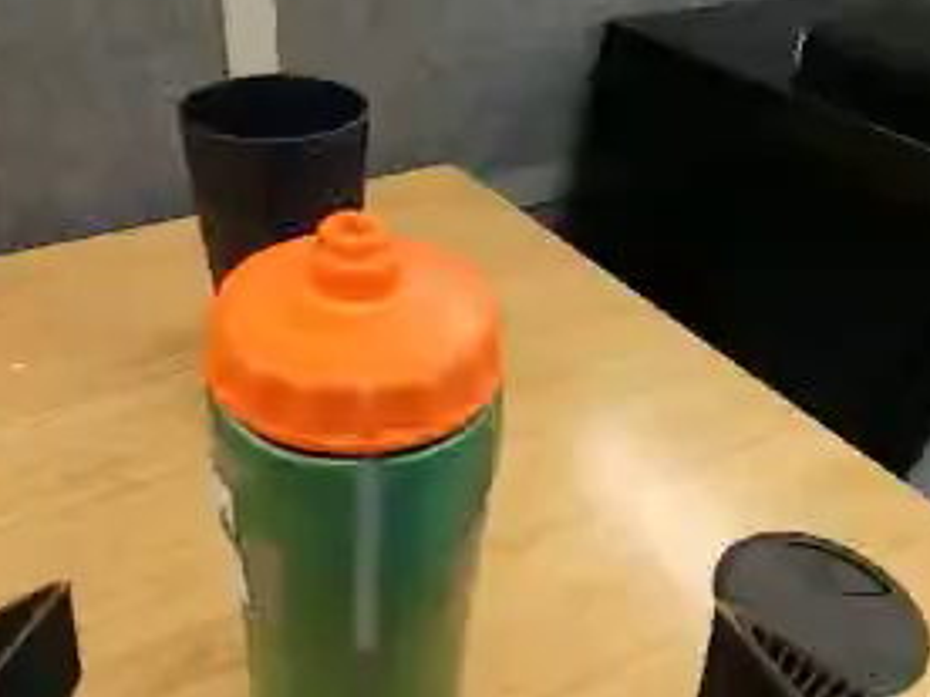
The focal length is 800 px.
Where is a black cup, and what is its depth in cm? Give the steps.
Position in the image: (267, 159)
Endpoints: (189, 186), (365, 154)
Size in pixels = sqrt((365 - 189)**2 + (186 - 154)**2) = 179 px
Actual size ~ 8.1 cm
Depth = focal length * actual size / size in pixels = 800 * 8.1 / 179 = 36.2 cm
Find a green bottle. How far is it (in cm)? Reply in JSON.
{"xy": [365, 607], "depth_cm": 20.3}
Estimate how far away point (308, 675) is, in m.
0.228
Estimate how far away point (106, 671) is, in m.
0.338
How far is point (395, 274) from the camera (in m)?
0.175
